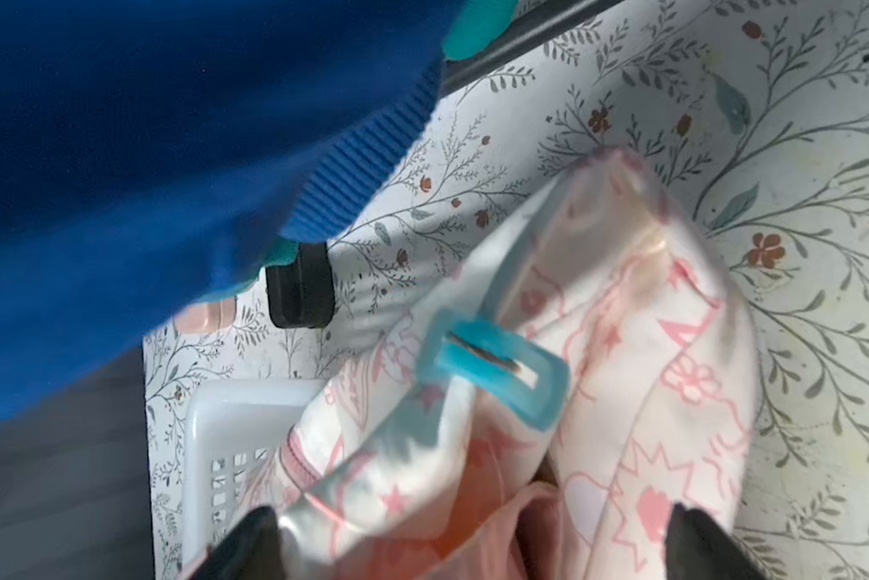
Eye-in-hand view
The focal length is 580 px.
How far ahead of your fingertips is the white basket seen at x=242, y=439, counting only the way the gripper faces? (in m) Digits only.
0.228
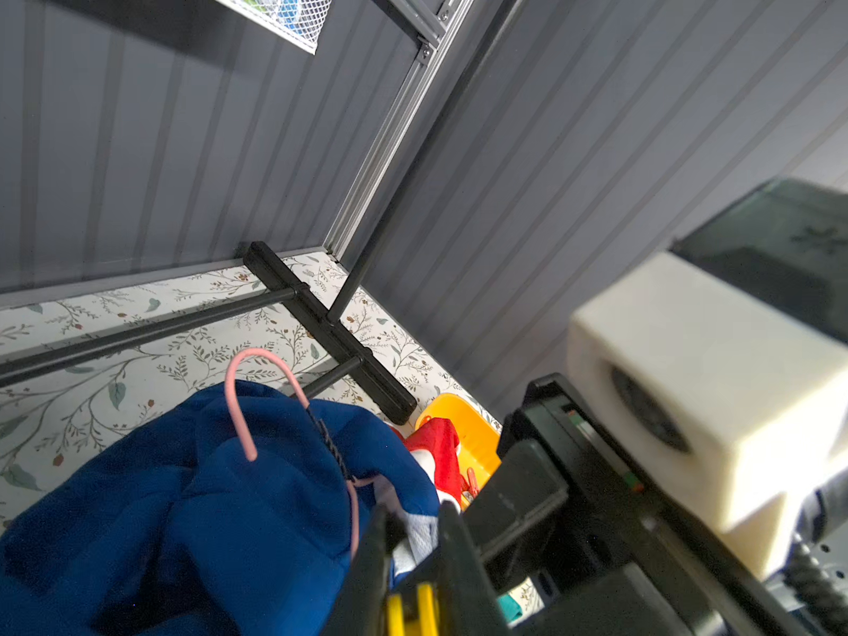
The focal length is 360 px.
How far ahead of your fingertips is the blue cloth seen at x=180, y=539, counting only the way the gripper faces? (in m) Digits only.
0.036
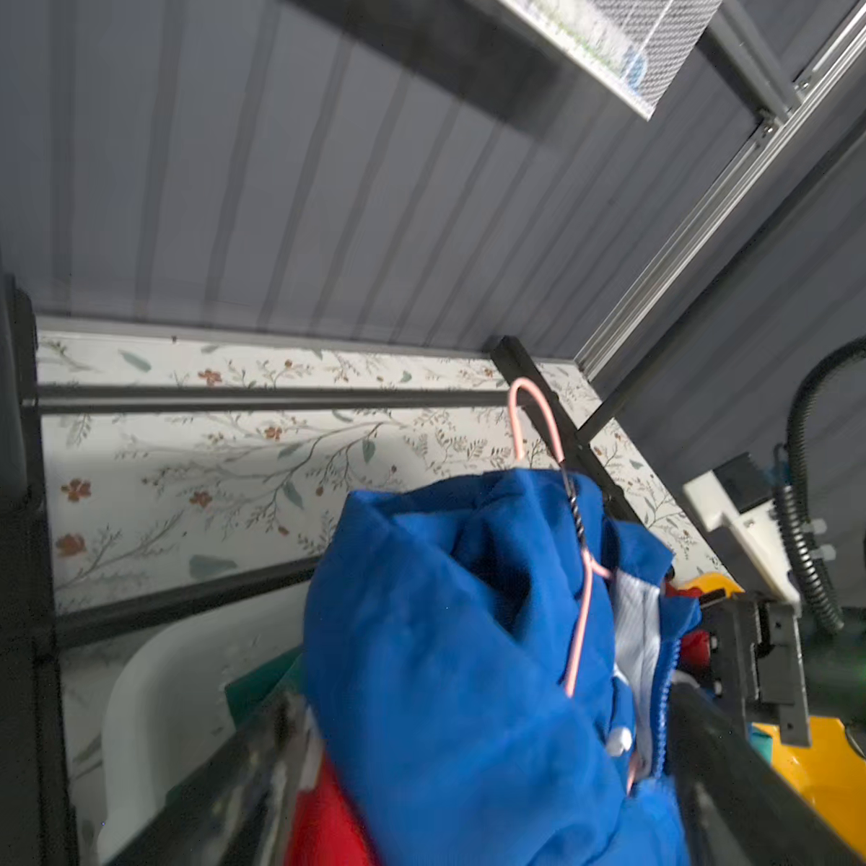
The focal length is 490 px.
How far ahead of your fingertips is the blue cloth seen at x=478, y=771, counting only the way the gripper faces? (in m) Digits only.
0.028
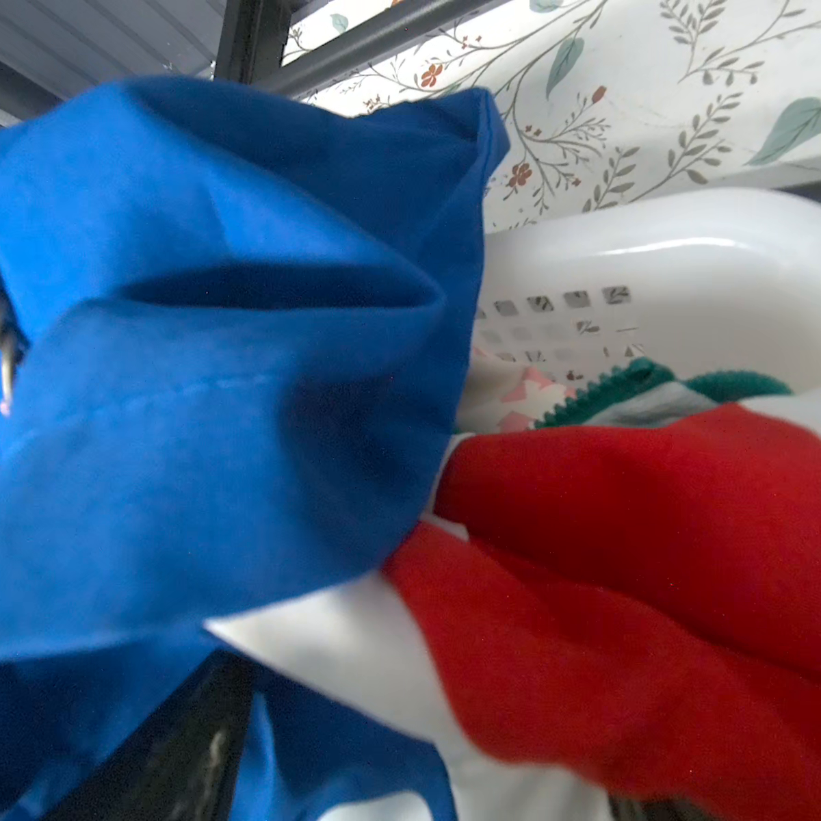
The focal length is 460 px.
How far ahead of your fingertips is the white basket seen at x=720, y=278, counting only the way the gripper faces? (in m) Digits only.
0.049
